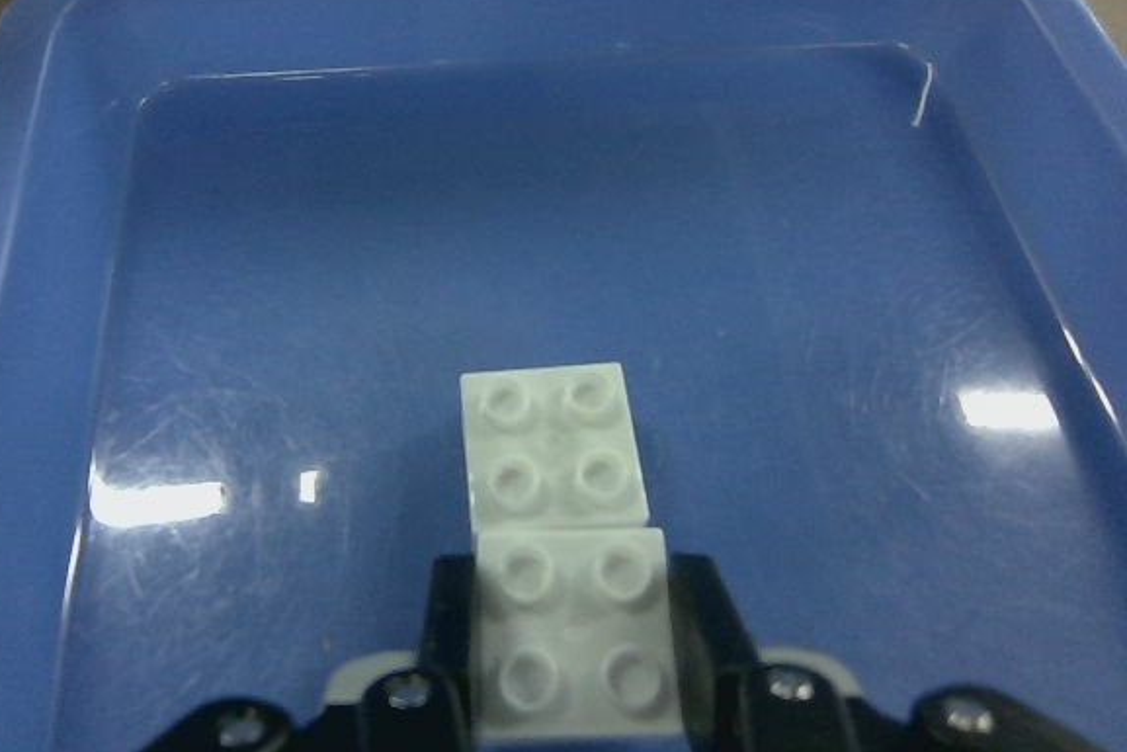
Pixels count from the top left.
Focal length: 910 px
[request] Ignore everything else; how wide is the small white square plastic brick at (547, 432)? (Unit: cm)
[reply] The small white square plastic brick at (547, 432): about 3 centimetres.
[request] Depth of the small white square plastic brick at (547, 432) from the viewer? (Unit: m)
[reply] Somewhere near 0.17 metres.
